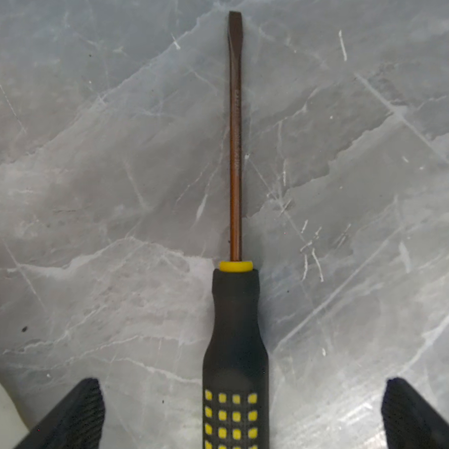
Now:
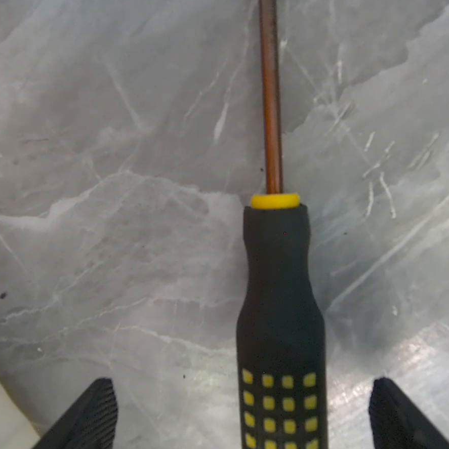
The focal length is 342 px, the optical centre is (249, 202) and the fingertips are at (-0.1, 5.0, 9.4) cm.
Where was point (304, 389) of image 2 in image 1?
[248, 405]
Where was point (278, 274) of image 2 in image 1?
[234, 318]
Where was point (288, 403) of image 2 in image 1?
[236, 416]
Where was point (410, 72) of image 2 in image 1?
[331, 181]
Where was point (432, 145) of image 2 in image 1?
[347, 231]
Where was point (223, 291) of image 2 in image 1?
[197, 332]
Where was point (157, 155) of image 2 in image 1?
[154, 227]
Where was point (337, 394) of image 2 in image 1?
[280, 418]
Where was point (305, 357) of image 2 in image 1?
[251, 380]
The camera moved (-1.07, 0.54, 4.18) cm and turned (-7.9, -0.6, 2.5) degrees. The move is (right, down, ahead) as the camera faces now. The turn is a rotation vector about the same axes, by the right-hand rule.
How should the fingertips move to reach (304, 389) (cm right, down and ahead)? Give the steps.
Match in image 1: (248, 405)
Lens distortion: small
With the camera's turn undone = (248, 405) rotated by (7.9, 0.6, -2.5) degrees = (259, 346)
Parallax in x = 259 - 304 = -45 px
Pixels from centre = 259 - 249 = 10 px
Depth = (focal length × move right - pixels from centre × move ahead) / parallax = (342 × (-1.07) - 10 × 4.18) / (-45) = (-365.94 - 41.8) / (-45) = -407.74 / (-45) = 9.1 cm
Right of the camera ≈ 1.5 cm
Down from the camera ≈ 4.7 cm
From the fingertips = (right, down, depth) - fingertips = (1.5, 4.7, 9.1) - (-0.1, 5.0, 9.4) = (1.6, -0.3, -0.3) cm
Between the fingers? yes
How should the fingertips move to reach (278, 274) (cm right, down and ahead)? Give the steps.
Match in image 1: (234, 318)
Lens distortion: small
With the camera's turn undone = (234, 318) rotated by (7.9, 0.6, -2.5) degrees = (242, 268)
Parallax in x = 242 - 278 = -36 px
Pixels from centre = 242 - 249 = -7 px
Depth = (focal length × move right - pixels from centre × move ahead) / parallax = (342 × (-1.07) - (-7) × 4.18) / (-36) = (-365.94 - (-29.26)) / (-36) = -336.68 / (-36) = 9.4 cm
Right of the camera ≈ 0.8 cm
Down from the camera ≈ 1.8 cm
From the fingertips = (right, down, depth) - fingertips = (0.8, 1.8, 9.4) - (-0.1, 5.0, 9.4) = (0.9, -3.2, 0.0) cm
Between the fingers? no
